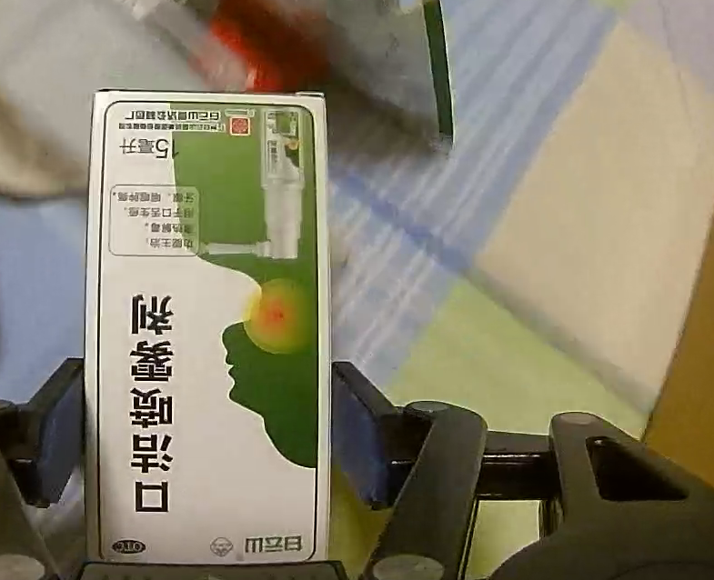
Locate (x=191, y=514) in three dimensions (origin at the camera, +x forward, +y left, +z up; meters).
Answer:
(0.123, 0.030, -0.043)

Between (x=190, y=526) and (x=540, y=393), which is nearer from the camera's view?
(x=190, y=526)

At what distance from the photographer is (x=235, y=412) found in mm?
132

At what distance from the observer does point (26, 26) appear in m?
0.192

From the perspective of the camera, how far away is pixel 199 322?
133 millimetres

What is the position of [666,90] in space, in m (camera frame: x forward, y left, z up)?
(0.303, -0.157, 0.091)

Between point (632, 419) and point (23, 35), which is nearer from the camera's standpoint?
point (23, 35)

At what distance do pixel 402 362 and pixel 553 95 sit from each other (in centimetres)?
13.9

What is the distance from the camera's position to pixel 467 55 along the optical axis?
10.85 inches

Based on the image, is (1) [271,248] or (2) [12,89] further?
(2) [12,89]

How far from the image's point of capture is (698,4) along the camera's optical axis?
1.111ft

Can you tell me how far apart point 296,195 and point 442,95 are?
0.101 meters

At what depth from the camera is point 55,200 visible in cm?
21.0

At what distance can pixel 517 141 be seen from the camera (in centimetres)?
26.7

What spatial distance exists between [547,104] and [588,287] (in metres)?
0.081

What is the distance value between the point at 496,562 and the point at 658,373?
99 millimetres

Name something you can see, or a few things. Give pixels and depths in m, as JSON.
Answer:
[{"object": "green-and-white medicine box", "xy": [210, 323], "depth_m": 0.134}]

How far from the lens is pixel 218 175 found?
5.44 inches
